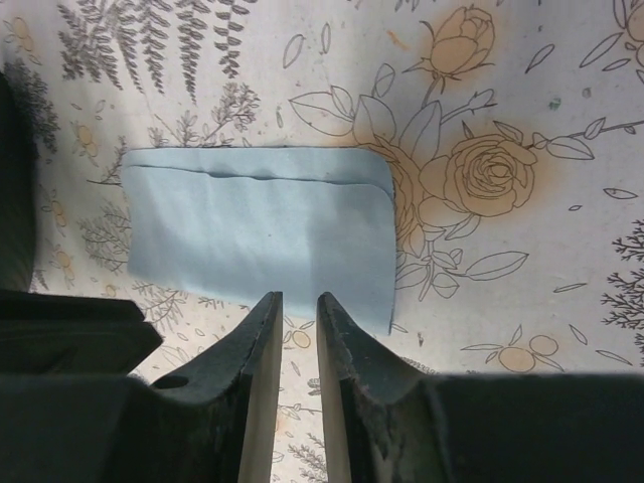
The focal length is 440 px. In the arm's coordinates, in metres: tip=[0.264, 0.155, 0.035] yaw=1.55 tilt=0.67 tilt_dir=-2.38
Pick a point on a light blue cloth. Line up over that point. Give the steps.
Light blue cloth: pixel (260, 220)
Where the gripper would land: (338, 264)
Error right in the image ≈ -0.036 m
Error up in the image ≈ 0.012 m
Image right, in the arm's axes = (cos(yaw), sin(yaw)) = (cos(1.55), sin(1.55)) = (0.021, 1.000)
Image up, in the arm's axes = (-sin(yaw), cos(yaw)) = (-1.000, 0.021)
Move = error right · image right + error up · image up = -0.036 · (0.021, 1.000) + 0.012 · (-1.000, 0.021) = (-0.013, -0.036) m
Goal = tip + move = (0.264, 0.155) + (-0.013, -0.036) = (0.251, 0.119) m
Length of the move = √((-0.013)² + (-0.036)²) = 0.038 m
Lined up before the move (within 0.02 m)? 0.038 ≥ 0.02, so no
